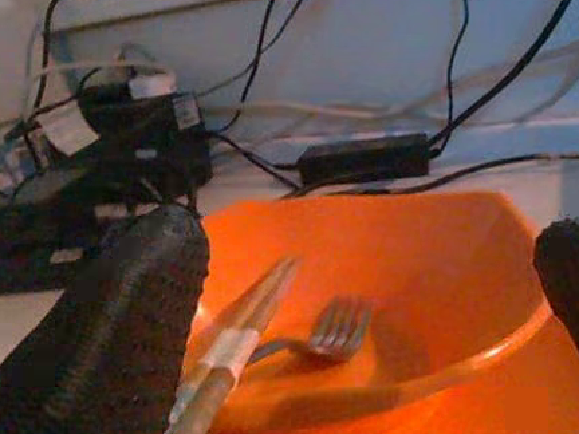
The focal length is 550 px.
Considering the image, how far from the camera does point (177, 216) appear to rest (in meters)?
0.097

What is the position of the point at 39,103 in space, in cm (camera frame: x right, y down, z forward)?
(-28.7, -13.1, 63.8)

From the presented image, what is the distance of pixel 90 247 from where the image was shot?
1.349 ft

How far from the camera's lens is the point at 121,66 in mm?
653

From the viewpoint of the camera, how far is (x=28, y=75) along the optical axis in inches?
26.84

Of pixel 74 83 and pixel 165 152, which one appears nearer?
pixel 165 152

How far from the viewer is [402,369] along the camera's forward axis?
23.3 centimetres

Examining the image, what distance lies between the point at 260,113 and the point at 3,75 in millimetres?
311

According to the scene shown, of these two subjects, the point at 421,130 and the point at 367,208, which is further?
the point at 421,130

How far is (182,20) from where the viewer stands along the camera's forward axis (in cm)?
61.7

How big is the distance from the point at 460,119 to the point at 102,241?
0.316 metres

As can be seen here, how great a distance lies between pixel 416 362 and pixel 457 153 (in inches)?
13.18

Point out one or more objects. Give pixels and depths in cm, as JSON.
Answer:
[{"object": "orange bowl", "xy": [440, 276], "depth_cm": 25.5}, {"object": "long pale utensil", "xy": [235, 336], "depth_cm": 16.4}, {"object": "fork", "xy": [330, 331], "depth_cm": 26.4}]

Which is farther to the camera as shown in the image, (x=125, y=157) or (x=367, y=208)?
(x=125, y=157)

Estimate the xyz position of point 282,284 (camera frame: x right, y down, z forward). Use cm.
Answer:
(-0.3, 2.7, 21.7)

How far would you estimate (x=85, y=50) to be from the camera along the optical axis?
2.297ft

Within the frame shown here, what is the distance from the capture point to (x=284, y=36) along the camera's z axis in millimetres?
562

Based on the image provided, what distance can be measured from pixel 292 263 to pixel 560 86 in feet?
1.121
